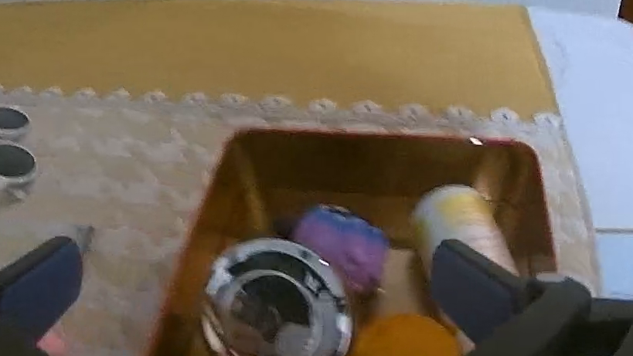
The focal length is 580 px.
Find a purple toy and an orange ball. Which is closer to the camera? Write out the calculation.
Purple toy: pixel (346, 240), depth: about 27.3 cm
Orange ball: pixel (397, 352), depth: about 22.3 cm
Depths: 22.3 < 27.3
Closer to the camera: orange ball
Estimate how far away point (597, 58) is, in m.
0.444
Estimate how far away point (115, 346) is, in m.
0.299
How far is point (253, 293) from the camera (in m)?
0.251
